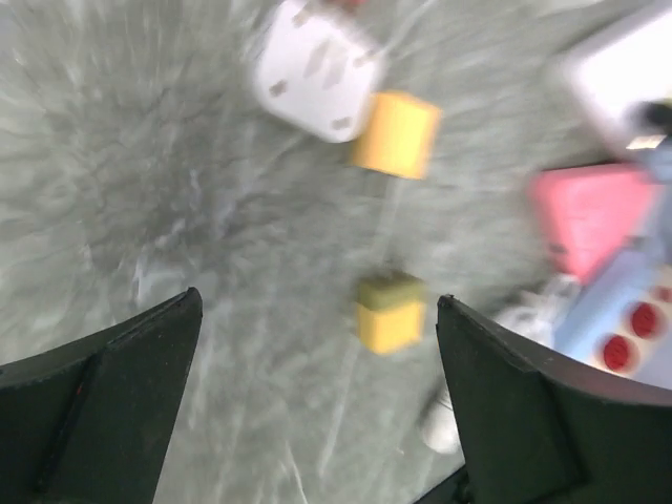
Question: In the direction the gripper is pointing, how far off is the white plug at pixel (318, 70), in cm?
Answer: about 11.7 centimeters

